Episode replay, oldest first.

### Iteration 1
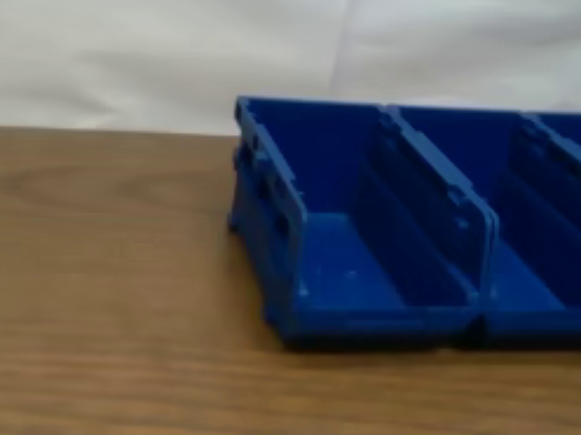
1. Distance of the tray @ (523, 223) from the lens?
Around 526 millimeters.

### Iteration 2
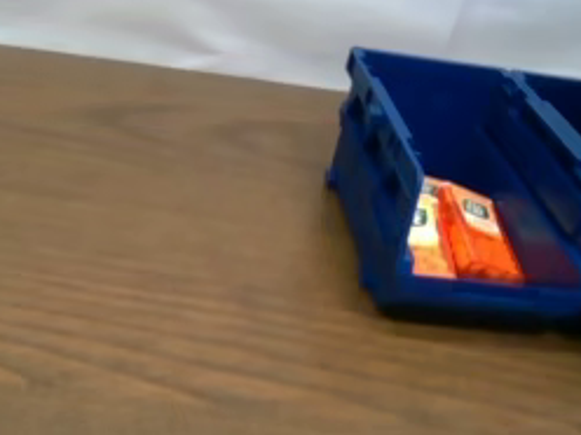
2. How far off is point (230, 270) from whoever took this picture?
Around 396 millimeters.
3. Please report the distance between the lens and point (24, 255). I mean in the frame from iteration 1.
Around 431 millimeters.
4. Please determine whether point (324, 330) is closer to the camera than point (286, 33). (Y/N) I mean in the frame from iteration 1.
Y.
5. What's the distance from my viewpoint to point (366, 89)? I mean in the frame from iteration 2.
Around 433 millimeters.
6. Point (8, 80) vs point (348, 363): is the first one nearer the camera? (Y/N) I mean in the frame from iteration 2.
N.
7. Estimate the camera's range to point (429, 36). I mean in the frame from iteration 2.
Around 607 millimeters.
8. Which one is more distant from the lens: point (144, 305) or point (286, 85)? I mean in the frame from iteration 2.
Point (286, 85).
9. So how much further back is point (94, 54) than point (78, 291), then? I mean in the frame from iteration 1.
Around 161 millimeters.
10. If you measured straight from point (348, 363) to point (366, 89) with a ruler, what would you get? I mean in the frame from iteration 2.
Around 157 millimeters.
